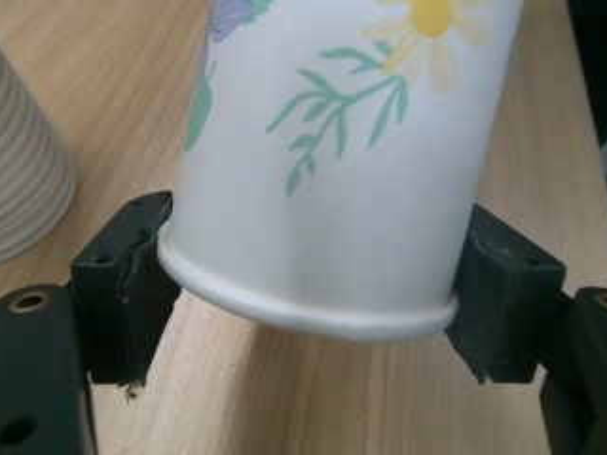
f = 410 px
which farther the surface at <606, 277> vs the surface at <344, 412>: surface at <606, 277>
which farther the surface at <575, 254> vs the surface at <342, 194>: surface at <575, 254>
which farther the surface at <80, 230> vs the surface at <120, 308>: surface at <80, 230>
